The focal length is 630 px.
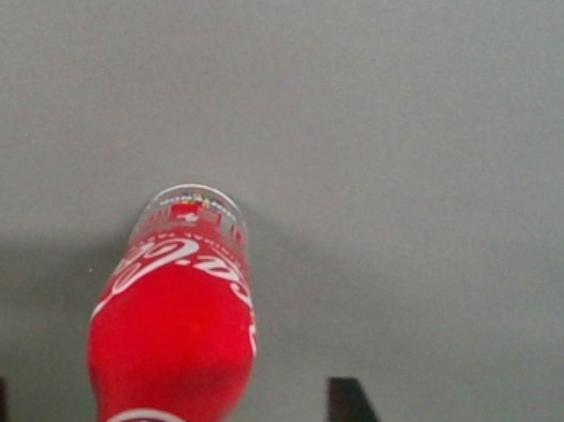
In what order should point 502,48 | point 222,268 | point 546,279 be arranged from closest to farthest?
1. point 222,268
2. point 502,48
3. point 546,279

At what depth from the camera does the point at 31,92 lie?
0.890 feet

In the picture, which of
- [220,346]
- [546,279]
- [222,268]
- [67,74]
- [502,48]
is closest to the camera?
[220,346]

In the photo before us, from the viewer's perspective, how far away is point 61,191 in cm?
28.5

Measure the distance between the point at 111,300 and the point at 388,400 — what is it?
0.660 ft

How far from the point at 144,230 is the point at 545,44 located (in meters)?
0.20

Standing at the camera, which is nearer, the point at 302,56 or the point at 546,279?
the point at 302,56

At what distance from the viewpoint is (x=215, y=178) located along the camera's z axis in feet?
0.96

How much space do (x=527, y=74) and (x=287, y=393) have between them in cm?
19.2

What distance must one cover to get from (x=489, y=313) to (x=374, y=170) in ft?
0.31

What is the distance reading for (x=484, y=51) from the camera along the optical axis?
0.29 metres

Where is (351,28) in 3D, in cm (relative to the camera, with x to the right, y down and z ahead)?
(3.0, -8.1, 28.2)

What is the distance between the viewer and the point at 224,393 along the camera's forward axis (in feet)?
0.52

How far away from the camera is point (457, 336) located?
33.0cm

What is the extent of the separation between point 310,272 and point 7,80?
0.17m

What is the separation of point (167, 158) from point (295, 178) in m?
0.06

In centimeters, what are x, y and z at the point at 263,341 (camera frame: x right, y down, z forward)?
(-1.0, 6.5, 31.8)

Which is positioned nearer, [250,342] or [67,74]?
[250,342]

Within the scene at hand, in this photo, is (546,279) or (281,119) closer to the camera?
(281,119)

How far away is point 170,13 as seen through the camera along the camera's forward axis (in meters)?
0.27

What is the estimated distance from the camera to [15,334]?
302mm

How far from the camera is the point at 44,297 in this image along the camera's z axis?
0.30 metres

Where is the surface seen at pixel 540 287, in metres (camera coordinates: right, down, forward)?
(0.125, 0.037, 0.328)
